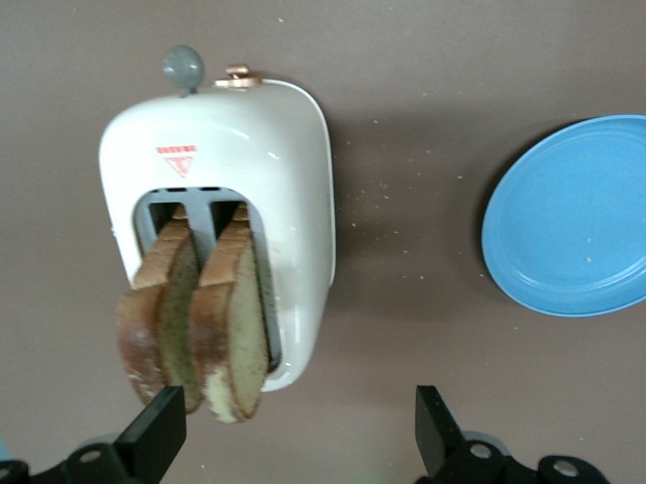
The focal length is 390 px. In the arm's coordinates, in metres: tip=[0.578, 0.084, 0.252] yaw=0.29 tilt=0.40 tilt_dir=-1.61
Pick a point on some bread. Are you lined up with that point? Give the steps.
Bread: at (227, 322)
Where the gripper would land: (349, 192)
Offset right in the picture: about -0.047 m
Offset up in the picture: about 0.004 m
Picture right, in the arm's axes = (cos(yaw), sin(yaw)) = (cos(0.29), sin(0.29)) = (0.958, 0.286)
Picture up, in the arm's axes = (-sin(yaw), cos(yaw)) = (-0.286, 0.958)
Move = offset right * picture right + offset up * picture up = -0.047 * (0.958, 0.286) + 0.004 * (-0.286, 0.958) = (-0.046, -0.010) m
Goal = tip + move = (0.578, 0.084) + (-0.046, -0.010) = (0.532, 0.074) m
Distance to move = sqrt((-0.046)^2 + (-0.010)^2) = 0.047 m
Lined up (within 0.02 m)? 0.047 >= 0.02, so no
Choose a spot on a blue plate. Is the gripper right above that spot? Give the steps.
Blue plate: at (563, 227)
Where the gripper would land: (349, 192)
Offset right in the picture: about 0.211 m
Offset up in the picture: about -0.031 m
Picture right, in the arm's axes = (cos(yaw), sin(yaw)) = (cos(0.29), sin(0.29)) = (0.958, 0.286)
Picture up, in the arm's axes = (-sin(yaw), cos(yaw)) = (-0.286, 0.958)
Move = offset right * picture right + offset up * picture up = 0.211 * (0.958, 0.286) + (-0.031) * (-0.286, 0.958) = (0.211, 0.031) m
Goal = tip + move = (0.578, 0.084) + (0.211, 0.031) = (0.789, 0.115) m
Distance to move = sqrt(0.211^2 + 0.031^2) = 0.213 m
Lined up (within 0.02 m)? 0.213 >= 0.02, so no
